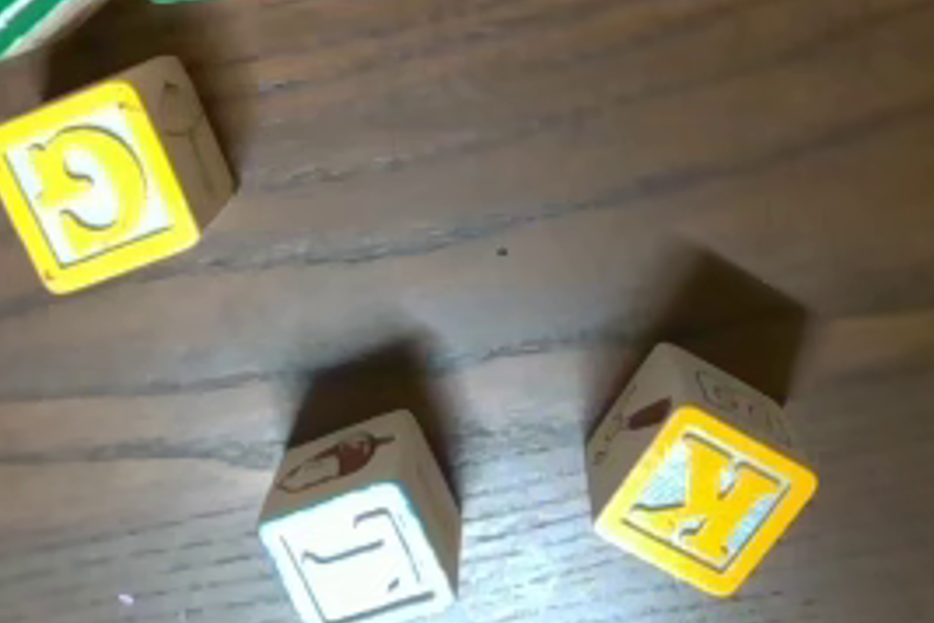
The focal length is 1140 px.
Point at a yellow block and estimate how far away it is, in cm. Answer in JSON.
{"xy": [701, 509], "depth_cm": 20.5}
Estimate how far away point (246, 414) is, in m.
0.239
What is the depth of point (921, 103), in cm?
20.6
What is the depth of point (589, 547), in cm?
24.5
